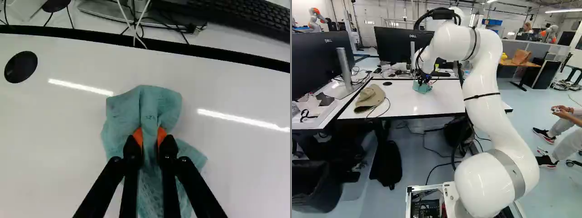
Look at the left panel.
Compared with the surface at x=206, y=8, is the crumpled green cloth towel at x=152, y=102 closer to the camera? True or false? True.
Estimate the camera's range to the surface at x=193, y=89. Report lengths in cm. Around 23.7 cm.
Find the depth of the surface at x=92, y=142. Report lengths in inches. Around 8.3 in.
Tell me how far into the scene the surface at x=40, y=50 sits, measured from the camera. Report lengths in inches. Around 10.3 in.
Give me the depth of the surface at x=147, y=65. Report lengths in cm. Around 25.1 cm.
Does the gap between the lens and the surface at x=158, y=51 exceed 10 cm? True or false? True.
